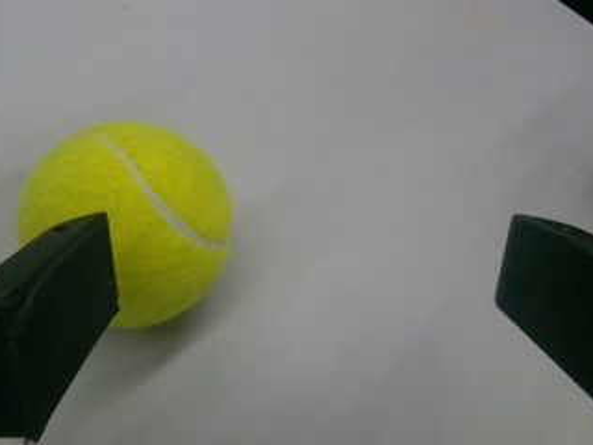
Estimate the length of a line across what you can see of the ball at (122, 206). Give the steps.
Actual span ≈ 6.2 cm
Endpoints: (55, 147), (210, 285)
Apparent span = √((210 − 55)² + (285 − 147)²) = 208 px
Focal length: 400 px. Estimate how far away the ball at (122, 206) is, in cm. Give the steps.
Distance = focal length × actual span / apparent span = 400 × 6.2 / 208 = 11.9 cm
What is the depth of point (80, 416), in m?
0.136
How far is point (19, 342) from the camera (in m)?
0.061
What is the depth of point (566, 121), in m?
0.288
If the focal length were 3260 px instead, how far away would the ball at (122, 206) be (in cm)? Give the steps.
Distance = focal length × actual span / apparent span = 3260 × 6.2 / 208 = 97.2 cm
